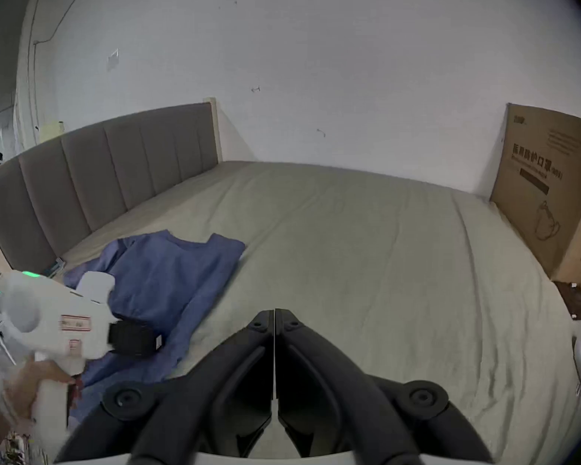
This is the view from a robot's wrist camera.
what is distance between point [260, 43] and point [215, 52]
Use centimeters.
26.9 cm
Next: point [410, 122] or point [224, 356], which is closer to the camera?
point [224, 356]
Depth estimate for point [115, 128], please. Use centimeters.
49.9 cm
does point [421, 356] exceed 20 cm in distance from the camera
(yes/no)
yes
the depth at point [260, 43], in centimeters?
74.2 cm
